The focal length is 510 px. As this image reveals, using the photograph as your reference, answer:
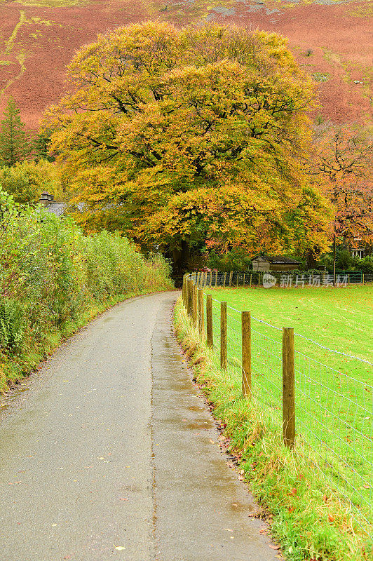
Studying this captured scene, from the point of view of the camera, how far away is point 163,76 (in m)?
34.3

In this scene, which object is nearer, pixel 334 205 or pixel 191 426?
pixel 191 426

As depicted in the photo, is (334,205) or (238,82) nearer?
(238,82)

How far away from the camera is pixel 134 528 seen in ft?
13.1

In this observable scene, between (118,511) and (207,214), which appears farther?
(207,214)

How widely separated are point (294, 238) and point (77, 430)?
32.4 meters

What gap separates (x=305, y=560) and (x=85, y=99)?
3710 centimetres

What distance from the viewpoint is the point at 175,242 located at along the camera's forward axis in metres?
38.6

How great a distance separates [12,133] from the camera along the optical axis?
7744cm

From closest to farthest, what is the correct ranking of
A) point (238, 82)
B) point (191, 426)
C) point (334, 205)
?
point (191, 426)
point (238, 82)
point (334, 205)

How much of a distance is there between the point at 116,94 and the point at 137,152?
13.8 ft

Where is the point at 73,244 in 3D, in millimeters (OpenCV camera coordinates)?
(-3438, -1103, 15508)

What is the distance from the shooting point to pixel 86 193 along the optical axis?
34875 mm

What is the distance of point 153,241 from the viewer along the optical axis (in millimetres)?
38156

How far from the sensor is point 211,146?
33.7 metres

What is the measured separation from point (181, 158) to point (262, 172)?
5843 mm

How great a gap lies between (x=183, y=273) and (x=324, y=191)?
14.4 metres

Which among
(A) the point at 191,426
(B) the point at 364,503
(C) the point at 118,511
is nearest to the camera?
(C) the point at 118,511

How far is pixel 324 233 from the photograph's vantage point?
37812mm

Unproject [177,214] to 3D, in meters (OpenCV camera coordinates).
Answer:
(-0.62, -4.27, 33.03)

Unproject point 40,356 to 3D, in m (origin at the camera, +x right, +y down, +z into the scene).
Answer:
(-3.11, 1.62, 10.80)

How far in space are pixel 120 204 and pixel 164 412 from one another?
31808 mm

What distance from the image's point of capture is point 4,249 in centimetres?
905
